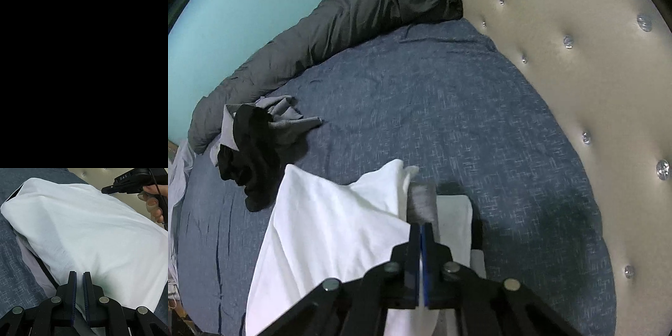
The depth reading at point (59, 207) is 194 mm.
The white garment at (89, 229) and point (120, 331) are 127 mm apart.
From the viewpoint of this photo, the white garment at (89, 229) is 158 mm away.
